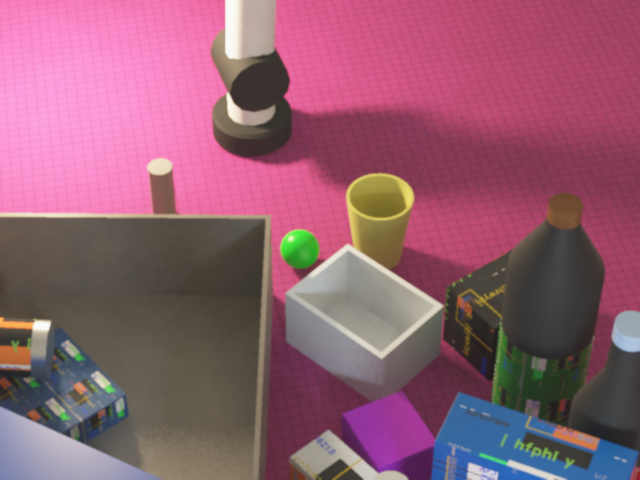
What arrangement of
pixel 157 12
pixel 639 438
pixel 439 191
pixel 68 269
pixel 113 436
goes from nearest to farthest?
pixel 639 438
pixel 113 436
pixel 68 269
pixel 439 191
pixel 157 12

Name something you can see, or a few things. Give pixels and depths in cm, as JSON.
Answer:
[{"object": "box", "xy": [390, 437], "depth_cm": 154.4}, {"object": "cup", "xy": [379, 216], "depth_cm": 178.2}]

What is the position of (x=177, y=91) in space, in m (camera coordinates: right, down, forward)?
(-0.177, -0.184, 1.989)

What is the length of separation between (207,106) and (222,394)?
46.0cm

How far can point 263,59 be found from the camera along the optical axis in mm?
1815

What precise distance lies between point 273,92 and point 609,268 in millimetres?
432

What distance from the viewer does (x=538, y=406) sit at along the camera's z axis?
5.006 feet

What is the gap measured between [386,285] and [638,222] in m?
0.337

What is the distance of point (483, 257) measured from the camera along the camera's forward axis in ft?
5.859

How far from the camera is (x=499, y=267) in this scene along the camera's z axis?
1661 millimetres

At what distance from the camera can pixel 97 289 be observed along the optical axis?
173.7cm

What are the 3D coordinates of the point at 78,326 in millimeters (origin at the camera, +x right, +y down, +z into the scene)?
(-258, 92, 1709)

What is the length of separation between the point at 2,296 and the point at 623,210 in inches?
27.84

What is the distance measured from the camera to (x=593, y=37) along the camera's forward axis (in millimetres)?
2066

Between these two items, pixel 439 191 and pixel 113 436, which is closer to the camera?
pixel 113 436

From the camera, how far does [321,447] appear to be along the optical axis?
59.03 inches

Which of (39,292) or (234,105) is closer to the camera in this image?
(39,292)

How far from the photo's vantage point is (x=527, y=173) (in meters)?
1.883
